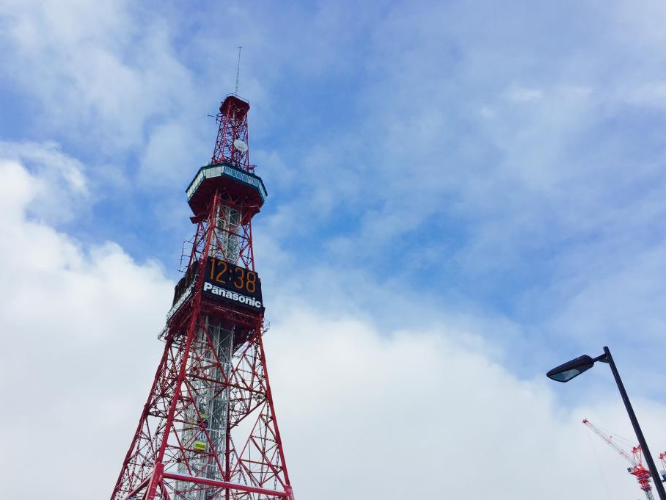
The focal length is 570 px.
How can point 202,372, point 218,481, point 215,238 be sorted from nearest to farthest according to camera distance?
point 218,481
point 202,372
point 215,238

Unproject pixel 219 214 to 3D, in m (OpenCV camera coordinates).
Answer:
(-15.31, -4.75, 77.74)

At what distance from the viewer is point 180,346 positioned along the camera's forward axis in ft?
213

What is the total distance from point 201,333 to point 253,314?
630cm

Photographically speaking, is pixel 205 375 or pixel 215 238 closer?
pixel 205 375

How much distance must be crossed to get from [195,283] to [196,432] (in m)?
16.5

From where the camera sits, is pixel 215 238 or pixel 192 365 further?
pixel 215 238

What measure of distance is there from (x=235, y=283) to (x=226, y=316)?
14.8 feet

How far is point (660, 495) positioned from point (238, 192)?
229 ft

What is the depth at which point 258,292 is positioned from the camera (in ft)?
226

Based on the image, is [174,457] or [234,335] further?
[234,335]

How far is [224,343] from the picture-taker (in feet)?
221

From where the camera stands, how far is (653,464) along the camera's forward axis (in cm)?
1344

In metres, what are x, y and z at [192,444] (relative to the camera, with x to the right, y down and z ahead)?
(-14.32, 19.83, 58.82)

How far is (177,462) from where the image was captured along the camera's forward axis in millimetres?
55163

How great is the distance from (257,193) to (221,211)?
5404 millimetres

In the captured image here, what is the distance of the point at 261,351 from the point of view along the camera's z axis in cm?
6659

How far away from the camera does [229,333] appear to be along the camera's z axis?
222 feet

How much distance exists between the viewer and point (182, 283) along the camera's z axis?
6993cm

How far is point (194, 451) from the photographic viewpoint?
55499 millimetres

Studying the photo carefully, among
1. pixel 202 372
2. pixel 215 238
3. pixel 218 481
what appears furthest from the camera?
pixel 215 238

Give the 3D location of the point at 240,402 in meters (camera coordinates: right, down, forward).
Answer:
(-10.20, 16.80, 63.41)

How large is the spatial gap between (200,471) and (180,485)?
337cm
